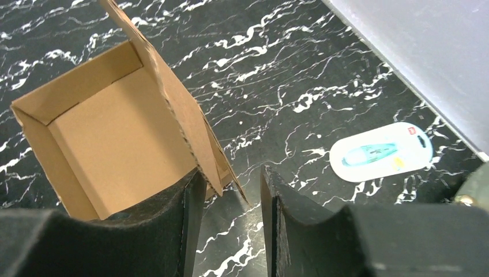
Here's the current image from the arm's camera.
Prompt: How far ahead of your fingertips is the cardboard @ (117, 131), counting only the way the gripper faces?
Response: Around 7.1 in to go.

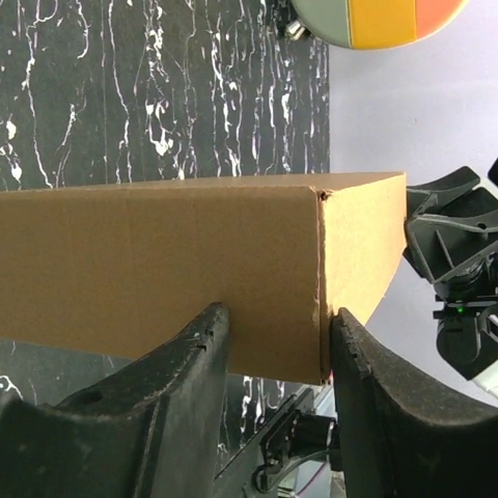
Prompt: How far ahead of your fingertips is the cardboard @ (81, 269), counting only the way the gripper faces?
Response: Around 0.8 in to go.

